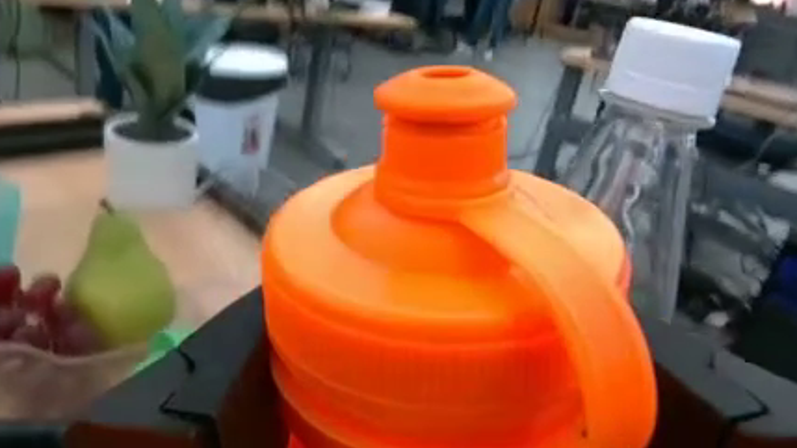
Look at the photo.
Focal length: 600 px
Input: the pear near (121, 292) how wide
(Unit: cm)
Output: Close to 7.6 centimetres.
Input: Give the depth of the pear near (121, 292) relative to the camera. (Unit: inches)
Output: Around 15.5 inches.
